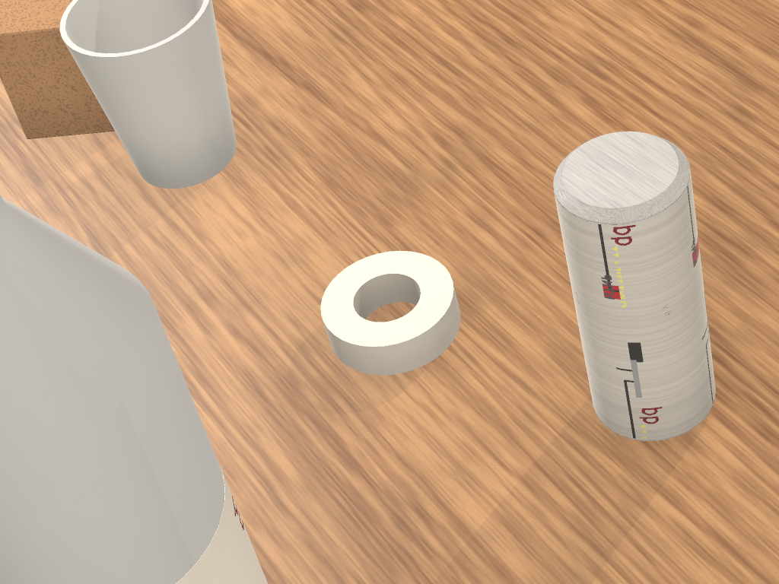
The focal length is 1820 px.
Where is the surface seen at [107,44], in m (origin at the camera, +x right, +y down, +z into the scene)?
(-0.148, -0.130, 0.960)

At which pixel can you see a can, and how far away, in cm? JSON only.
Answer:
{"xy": [637, 283], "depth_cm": 70.9}

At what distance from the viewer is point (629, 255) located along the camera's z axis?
0.699m

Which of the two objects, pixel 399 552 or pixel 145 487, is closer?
pixel 145 487

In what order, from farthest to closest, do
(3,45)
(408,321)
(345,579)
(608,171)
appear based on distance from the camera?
(3,45)
(408,321)
(345,579)
(608,171)

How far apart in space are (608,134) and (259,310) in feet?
0.773

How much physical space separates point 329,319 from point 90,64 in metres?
0.185

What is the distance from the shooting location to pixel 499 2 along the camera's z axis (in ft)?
3.383

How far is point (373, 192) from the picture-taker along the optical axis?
933 mm

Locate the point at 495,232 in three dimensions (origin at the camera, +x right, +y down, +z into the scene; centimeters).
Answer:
(5.2, -2.9, 89.3)

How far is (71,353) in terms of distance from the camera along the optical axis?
0.515 meters

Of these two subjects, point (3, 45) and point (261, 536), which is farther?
point (3, 45)

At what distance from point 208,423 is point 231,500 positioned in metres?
0.236

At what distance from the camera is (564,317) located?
842 millimetres

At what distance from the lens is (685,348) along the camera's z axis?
741mm

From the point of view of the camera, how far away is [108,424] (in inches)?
20.58

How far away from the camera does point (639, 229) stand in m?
0.690

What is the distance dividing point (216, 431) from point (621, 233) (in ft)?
0.775
